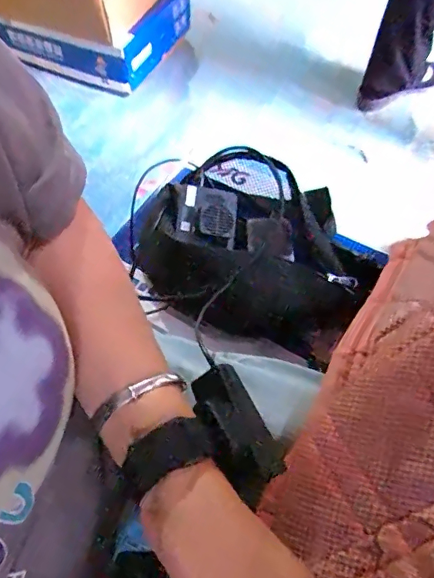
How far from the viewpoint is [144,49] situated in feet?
3.690

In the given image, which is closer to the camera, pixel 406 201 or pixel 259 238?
pixel 259 238

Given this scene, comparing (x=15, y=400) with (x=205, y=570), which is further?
(x=205, y=570)

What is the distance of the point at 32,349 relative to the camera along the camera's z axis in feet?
0.693

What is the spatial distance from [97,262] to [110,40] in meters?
0.942

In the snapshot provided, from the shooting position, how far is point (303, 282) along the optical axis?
55.7 centimetres

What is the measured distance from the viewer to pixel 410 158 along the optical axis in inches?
44.05

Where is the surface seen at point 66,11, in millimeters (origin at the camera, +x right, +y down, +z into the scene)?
(-343, -627, 1058)

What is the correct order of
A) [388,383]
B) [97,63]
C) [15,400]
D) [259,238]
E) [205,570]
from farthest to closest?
[97,63] → [259,238] → [388,383] → [205,570] → [15,400]

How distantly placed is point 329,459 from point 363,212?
109.7 cm

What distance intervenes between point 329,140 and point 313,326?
79.5 cm

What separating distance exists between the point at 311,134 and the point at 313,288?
0.798 metres

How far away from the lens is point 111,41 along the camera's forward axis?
1.059 m

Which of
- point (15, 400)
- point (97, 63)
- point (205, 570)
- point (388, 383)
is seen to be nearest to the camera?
point (15, 400)

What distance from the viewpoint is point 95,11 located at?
1.002 m

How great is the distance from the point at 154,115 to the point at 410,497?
3.759 ft

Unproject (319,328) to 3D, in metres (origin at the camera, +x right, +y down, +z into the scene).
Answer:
(0.112, 0.045, 0.548)

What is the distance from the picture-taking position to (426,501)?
0.280 m

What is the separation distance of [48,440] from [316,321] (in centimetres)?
38.1

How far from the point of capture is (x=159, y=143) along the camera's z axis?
1171 mm

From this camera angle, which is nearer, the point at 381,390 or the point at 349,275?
the point at 381,390

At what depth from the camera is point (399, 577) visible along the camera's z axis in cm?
26.5

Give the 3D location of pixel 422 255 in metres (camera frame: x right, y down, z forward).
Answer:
(0.171, -0.027, 0.424)
